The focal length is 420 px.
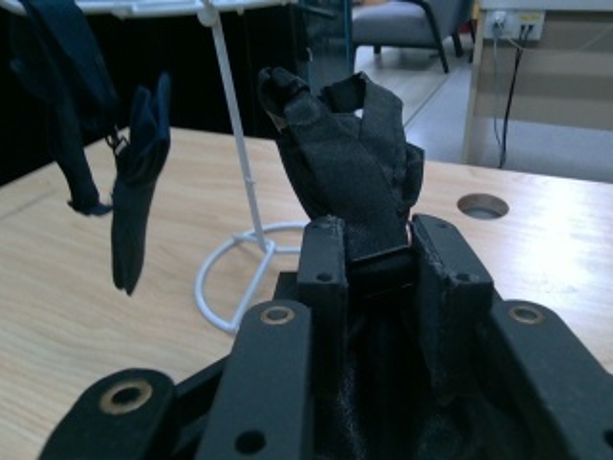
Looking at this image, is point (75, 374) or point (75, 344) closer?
point (75, 374)

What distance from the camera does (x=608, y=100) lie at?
3.838 ft

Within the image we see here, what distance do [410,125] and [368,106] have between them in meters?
2.181

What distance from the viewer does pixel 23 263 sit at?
15.78 inches

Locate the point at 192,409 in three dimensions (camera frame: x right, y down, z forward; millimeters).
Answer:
(-18, 28, 67)

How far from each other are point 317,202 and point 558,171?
1.840 meters

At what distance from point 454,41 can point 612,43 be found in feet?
7.804

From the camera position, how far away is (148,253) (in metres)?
0.392

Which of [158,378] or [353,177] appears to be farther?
[353,177]

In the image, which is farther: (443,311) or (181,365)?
(181,365)

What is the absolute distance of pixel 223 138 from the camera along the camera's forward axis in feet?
1.963

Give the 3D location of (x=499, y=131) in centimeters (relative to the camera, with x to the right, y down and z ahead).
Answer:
(67.2, -34.4, 139.1)

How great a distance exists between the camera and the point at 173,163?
1.797ft

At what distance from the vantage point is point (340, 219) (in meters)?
0.103

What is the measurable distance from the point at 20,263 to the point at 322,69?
145.6cm

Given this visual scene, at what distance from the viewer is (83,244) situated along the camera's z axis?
41.5cm

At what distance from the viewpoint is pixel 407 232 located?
108 mm

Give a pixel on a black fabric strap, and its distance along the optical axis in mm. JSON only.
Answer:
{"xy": [345, 160], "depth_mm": 115}
